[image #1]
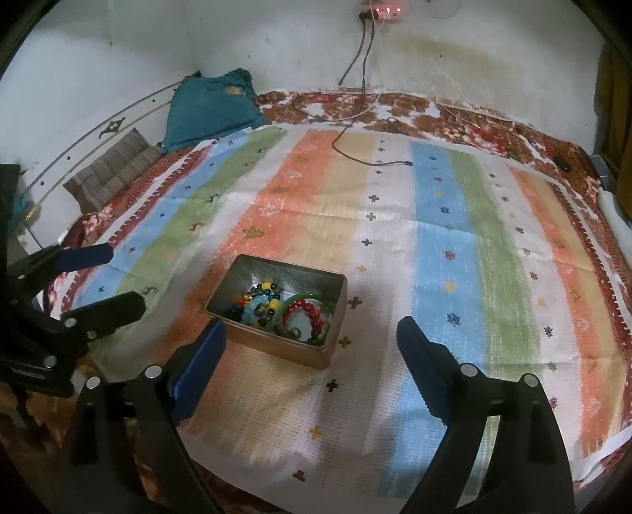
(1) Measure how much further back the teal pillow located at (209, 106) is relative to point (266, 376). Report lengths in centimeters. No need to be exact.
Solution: 50
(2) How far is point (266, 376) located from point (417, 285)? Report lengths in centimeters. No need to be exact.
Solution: 23
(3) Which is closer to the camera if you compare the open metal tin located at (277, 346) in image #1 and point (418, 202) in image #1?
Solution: open metal tin located at (277, 346) in image #1
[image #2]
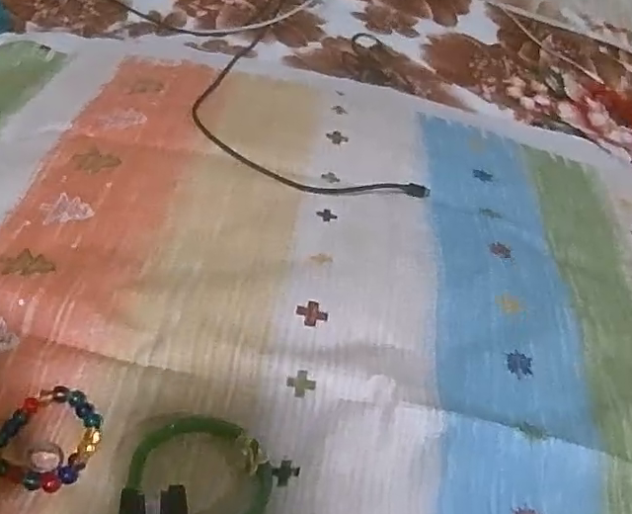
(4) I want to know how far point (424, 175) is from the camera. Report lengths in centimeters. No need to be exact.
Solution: 54
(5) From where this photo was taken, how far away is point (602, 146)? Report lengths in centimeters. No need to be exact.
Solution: 70
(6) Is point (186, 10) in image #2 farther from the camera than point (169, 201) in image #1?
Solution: yes
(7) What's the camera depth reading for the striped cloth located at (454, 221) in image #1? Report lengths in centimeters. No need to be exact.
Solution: 39
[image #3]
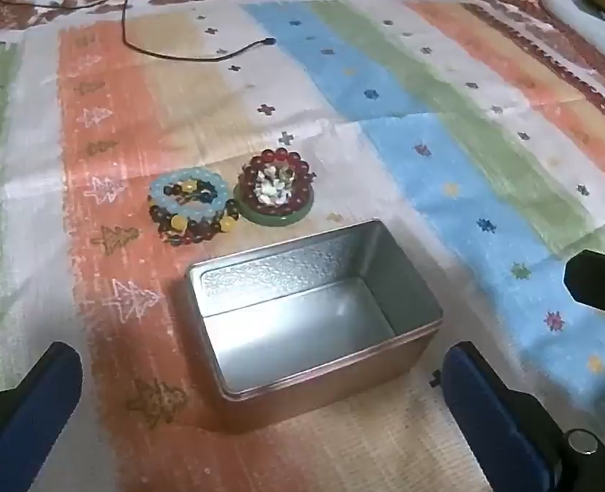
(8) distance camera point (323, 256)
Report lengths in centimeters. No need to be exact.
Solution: 31
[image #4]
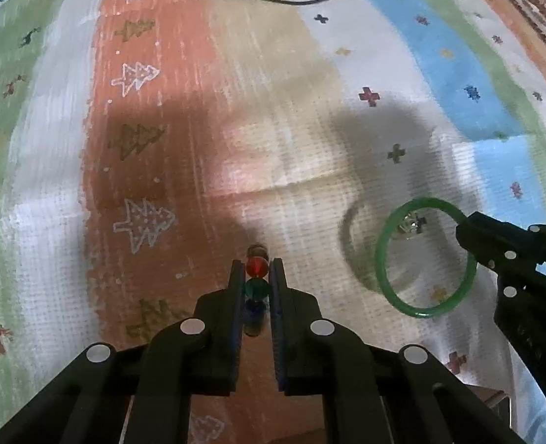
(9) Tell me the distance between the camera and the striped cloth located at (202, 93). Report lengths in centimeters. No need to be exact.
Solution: 22
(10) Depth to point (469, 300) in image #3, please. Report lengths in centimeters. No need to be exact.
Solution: 35
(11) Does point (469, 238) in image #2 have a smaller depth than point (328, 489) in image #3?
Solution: no
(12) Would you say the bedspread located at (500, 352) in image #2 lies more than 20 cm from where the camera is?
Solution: yes
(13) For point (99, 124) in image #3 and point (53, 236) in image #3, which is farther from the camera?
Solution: point (99, 124) in image #3
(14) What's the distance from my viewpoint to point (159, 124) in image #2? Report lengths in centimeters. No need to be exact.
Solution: 53
